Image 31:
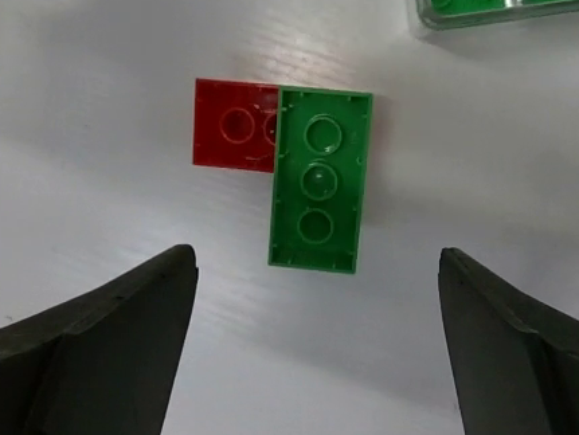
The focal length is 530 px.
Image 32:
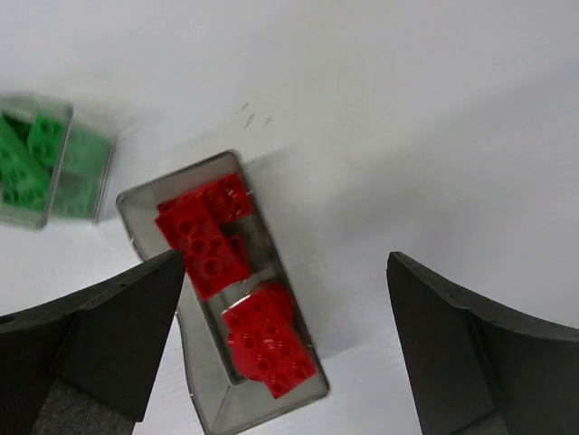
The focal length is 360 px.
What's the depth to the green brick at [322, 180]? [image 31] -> 18.4 cm
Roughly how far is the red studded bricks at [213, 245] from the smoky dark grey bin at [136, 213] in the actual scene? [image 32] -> 9.0 cm
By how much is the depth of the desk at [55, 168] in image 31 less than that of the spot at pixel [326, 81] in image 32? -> 6.3 cm
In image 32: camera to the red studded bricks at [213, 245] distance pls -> 23.8 cm
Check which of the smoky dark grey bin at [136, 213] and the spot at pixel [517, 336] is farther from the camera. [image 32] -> the smoky dark grey bin at [136, 213]
